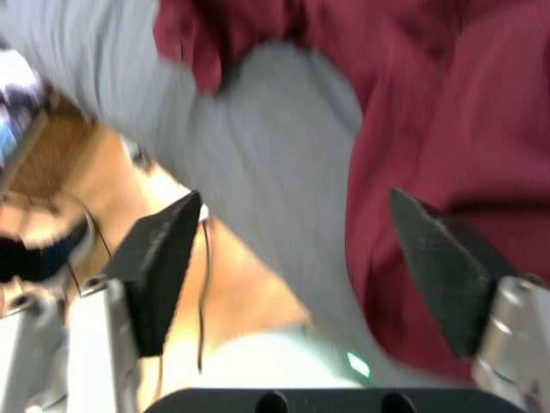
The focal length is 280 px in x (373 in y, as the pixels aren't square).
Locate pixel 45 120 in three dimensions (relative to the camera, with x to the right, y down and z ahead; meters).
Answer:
(-0.859, -0.246, 1.040)

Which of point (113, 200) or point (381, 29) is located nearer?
point (381, 29)

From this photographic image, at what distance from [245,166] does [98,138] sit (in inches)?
46.42

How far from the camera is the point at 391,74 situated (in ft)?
0.77

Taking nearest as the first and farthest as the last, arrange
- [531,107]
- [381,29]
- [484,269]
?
[484,269] < [531,107] < [381,29]

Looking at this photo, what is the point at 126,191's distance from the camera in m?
1.15

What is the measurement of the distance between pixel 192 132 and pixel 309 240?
0.20 meters

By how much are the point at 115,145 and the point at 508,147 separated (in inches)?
52.04

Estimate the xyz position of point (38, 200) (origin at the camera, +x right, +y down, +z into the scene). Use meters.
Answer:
(-0.998, -0.025, 1.174)

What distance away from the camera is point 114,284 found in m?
0.08

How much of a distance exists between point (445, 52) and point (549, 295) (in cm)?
20.3

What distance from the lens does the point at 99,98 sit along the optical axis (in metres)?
0.52

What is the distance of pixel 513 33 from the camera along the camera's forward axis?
0.20 metres

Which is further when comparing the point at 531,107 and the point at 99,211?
the point at 99,211

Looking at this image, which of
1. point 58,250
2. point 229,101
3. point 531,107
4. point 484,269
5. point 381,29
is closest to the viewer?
point 484,269

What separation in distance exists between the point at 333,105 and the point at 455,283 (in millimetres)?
212

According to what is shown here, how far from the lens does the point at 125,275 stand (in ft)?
0.26

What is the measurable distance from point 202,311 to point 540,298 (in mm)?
1059

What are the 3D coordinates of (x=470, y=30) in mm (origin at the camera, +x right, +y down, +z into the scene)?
(150, -101, 209)

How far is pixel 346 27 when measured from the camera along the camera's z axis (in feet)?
0.86

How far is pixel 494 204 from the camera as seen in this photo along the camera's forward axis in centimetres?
19.2

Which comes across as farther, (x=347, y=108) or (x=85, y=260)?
(x=85, y=260)

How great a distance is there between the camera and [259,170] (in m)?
0.31
